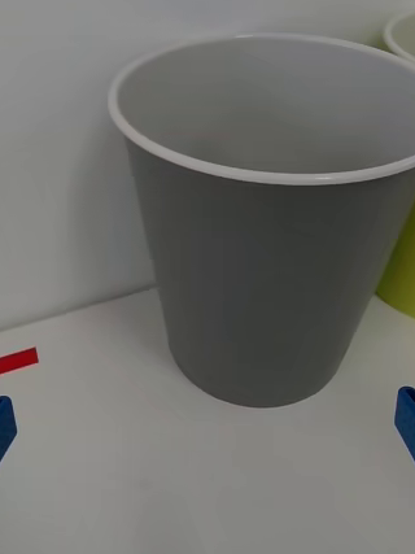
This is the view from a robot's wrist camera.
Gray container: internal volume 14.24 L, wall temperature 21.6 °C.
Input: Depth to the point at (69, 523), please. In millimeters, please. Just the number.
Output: 345
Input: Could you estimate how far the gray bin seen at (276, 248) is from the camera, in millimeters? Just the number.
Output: 277
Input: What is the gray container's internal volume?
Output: The gray container's internal volume is 14.24 L.
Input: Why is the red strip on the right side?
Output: The red strip is actually on the left side of the photo.
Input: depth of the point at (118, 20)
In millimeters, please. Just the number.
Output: 345
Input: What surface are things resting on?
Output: They are resting on a plain white surface next to a white wall.
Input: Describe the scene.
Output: A gray, tapered container with a white rim stands on a white surface near a white wall. Part of a yellow-green container shows behind it on the right, and a red strip is on the left. Blue tips, likely the gripper's, appear at both side edges.
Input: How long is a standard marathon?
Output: About 42.195 kilometers.
